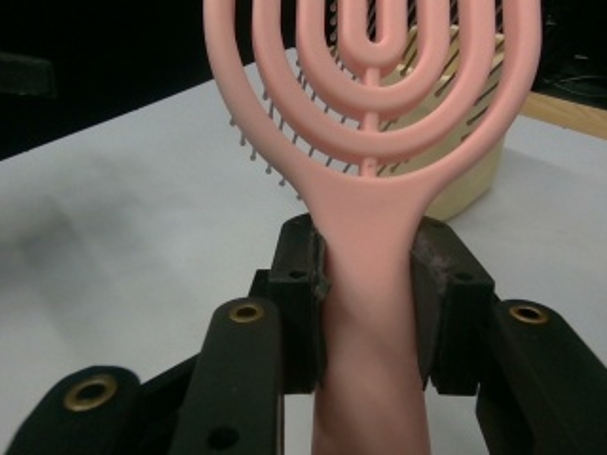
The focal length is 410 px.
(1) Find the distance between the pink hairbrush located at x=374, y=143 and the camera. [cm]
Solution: Its depth is about 8.8 centimetres.
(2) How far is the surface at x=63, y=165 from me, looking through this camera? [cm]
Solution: Depth: 43.1 centimetres.
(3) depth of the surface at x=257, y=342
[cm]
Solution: It's 6.3 centimetres away.
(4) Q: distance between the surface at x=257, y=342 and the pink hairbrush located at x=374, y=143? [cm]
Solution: roughly 4.9 centimetres
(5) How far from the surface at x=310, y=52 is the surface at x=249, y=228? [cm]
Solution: 23.5 centimetres or so.
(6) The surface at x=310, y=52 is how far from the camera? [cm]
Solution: The surface at x=310, y=52 sits about 9.2 centimetres away.
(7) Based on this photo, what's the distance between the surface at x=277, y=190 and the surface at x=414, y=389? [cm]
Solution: ~28.0 centimetres
